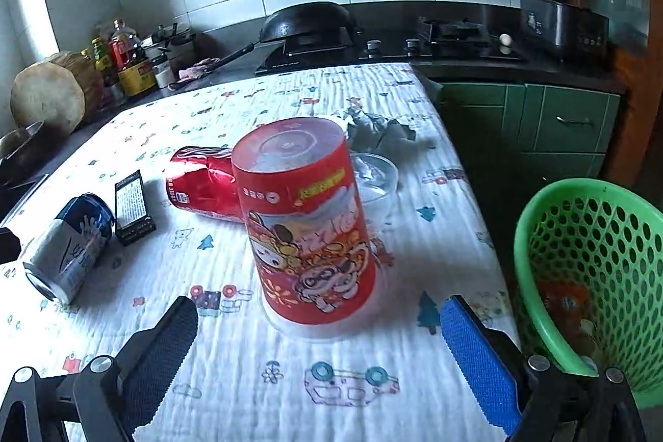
**Question:** Suppose the upturned red paper cup and the wok traded spots. Would the upturned red paper cup then be farther from the camera than the wok?
**Answer:** yes

**Question:** Suppose a depth sensor read the wok as exactly as far away as the upturned red paper cup, and the reading for the upturned red paper cup was accurate. Was the reading for the wok too low or too high?
**Answer:** too low

